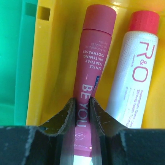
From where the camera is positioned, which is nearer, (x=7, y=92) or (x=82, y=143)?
(x=82, y=143)

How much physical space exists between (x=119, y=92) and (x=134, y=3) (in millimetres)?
78

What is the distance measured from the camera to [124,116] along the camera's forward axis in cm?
14.1

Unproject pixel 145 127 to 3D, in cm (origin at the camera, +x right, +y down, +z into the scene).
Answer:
(6.2, 4.5, 14.6)

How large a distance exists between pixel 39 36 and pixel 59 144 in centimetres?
6.6

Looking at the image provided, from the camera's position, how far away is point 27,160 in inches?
1.20

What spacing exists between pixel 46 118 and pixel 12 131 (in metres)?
0.104

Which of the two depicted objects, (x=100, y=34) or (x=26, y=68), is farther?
(x=100, y=34)

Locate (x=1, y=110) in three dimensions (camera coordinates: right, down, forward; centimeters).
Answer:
(-9.5, 3.2, 17.4)

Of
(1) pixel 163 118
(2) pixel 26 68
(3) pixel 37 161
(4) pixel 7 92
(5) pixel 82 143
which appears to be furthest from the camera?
(4) pixel 7 92

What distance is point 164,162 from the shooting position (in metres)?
0.029

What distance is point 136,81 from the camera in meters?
0.134

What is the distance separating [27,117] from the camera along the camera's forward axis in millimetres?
109

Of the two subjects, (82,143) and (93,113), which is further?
(82,143)

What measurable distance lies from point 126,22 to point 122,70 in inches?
1.94

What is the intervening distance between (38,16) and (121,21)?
9.0 cm

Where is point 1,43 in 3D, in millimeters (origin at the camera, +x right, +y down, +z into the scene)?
(-93, -45, 169)

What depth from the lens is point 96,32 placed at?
4.95 inches

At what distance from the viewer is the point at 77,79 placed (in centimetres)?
13.9

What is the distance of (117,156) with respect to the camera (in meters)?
0.038

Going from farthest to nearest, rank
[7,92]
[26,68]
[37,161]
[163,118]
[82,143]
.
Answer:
[7,92], [82,143], [163,118], [26,68], [37,161]

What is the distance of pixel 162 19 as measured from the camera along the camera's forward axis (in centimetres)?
13.7

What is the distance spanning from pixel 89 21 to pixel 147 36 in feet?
0.174
